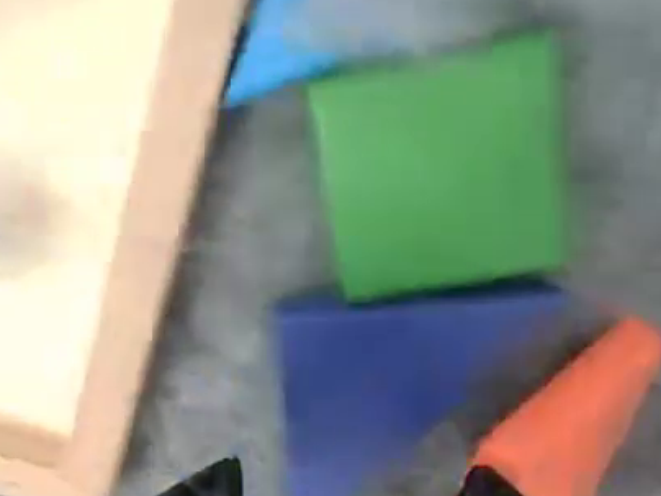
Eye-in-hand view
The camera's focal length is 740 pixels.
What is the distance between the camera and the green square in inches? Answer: 4.4
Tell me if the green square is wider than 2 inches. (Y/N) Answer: N
